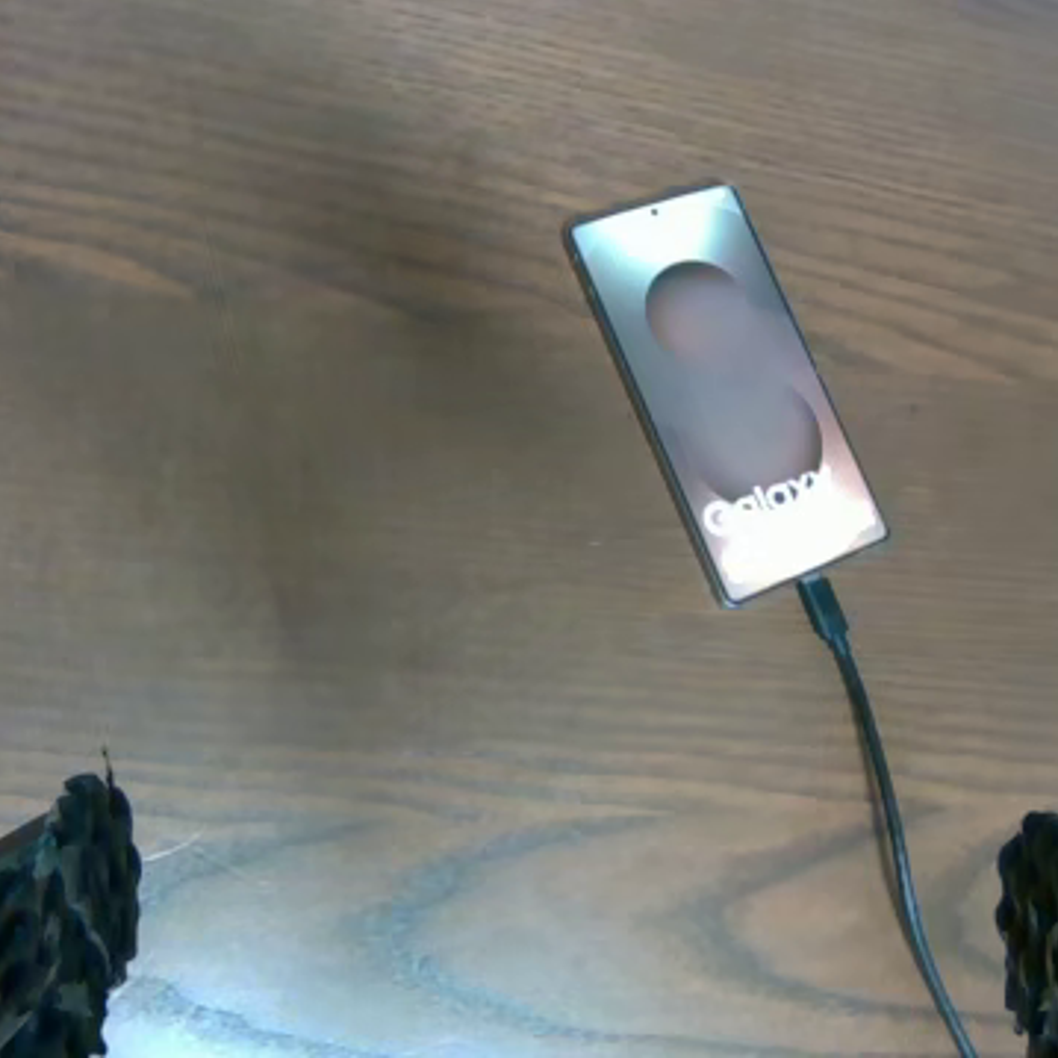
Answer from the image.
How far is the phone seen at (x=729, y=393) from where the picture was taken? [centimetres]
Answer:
about 37.6 centimetres
